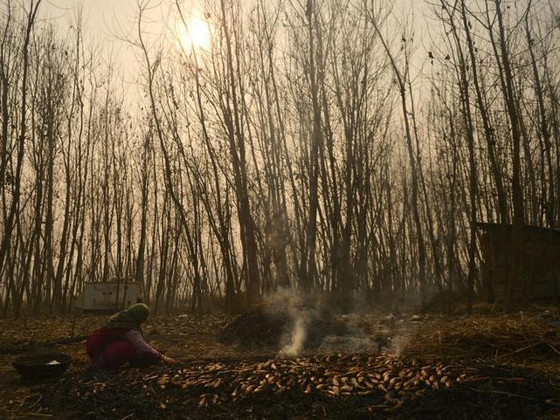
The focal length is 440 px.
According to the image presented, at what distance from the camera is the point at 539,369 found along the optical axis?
167 inches

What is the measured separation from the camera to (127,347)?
480 cm

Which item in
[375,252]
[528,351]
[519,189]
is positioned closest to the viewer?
[528,351]

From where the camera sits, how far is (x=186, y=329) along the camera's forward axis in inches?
374

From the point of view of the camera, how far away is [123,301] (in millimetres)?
14098

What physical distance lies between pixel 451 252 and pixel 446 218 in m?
8.43

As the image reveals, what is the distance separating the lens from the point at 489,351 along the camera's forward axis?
507 cm

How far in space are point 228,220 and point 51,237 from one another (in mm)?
6339

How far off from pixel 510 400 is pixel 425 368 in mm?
735

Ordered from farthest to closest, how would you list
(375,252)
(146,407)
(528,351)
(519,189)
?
(375,252) > (519,189) > (528,351) > (146,407)

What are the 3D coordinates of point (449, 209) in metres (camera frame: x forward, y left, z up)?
(20.42, -7.91, 0.04)

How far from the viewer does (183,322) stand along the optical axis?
10.8 meters

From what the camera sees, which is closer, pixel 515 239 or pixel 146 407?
pixel 146 407

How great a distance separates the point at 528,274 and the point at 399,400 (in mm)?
10371

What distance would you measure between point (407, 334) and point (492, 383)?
3368mm

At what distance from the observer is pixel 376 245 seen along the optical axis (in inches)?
741

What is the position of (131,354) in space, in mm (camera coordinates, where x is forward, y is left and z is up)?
(4775, 1638, -1600)

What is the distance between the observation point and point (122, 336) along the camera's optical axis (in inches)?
191

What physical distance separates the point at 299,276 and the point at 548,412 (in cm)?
972

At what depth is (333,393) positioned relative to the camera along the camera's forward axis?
3455 mm

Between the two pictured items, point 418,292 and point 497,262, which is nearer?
point 497,262

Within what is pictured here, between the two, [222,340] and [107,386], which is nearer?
[107,386]

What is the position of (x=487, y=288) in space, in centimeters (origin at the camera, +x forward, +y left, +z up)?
(1178, -557, -212)
